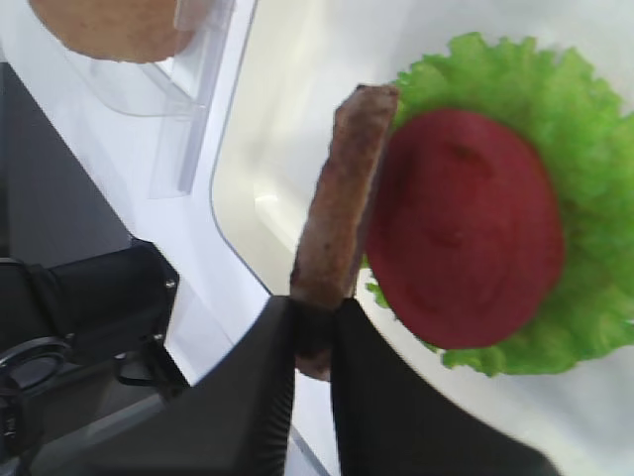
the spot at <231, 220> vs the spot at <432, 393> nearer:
spot at <432, 393>
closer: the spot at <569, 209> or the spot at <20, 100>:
spot at <569, 209>
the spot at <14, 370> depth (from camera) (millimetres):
365
